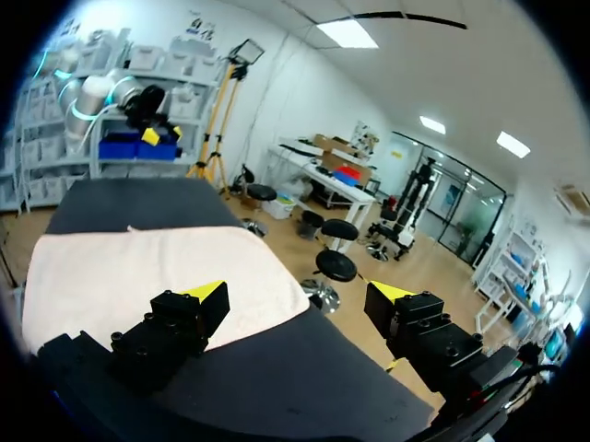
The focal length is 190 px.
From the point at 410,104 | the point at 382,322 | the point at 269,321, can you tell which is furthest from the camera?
the point at 410,104

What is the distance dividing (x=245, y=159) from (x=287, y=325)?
2442 millimetres

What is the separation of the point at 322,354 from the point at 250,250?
0.327 m

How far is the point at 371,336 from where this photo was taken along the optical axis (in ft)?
3.819

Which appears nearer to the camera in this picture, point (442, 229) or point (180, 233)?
point (180, 233)

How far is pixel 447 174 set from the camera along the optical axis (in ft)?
11.757

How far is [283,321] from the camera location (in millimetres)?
346

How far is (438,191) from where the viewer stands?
379.0 centimetres

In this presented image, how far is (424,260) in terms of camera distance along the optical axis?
8.645ft

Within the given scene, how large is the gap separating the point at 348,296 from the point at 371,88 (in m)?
3.571

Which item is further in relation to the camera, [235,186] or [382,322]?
[235,186]

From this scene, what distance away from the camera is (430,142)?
3825 millimetres

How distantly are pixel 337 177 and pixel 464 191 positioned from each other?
357.1cm

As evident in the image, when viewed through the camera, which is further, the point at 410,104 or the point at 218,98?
the point at 410,104

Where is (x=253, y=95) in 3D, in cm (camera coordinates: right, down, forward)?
(-58.1, -154.7, 202.3)

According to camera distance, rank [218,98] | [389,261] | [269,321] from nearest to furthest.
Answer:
[269,321] < [218,98] < [389,261]

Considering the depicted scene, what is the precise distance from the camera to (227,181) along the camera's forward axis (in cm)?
243.3

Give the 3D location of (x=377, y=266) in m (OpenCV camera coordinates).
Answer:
(0.904, 0.552, 2.083)

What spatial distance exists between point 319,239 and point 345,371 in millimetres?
1908

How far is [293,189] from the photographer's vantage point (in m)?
2.770

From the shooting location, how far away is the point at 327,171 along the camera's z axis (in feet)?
6.941

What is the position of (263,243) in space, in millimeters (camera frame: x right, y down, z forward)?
(-106, 71, 556)

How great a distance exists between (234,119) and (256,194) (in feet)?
3.842
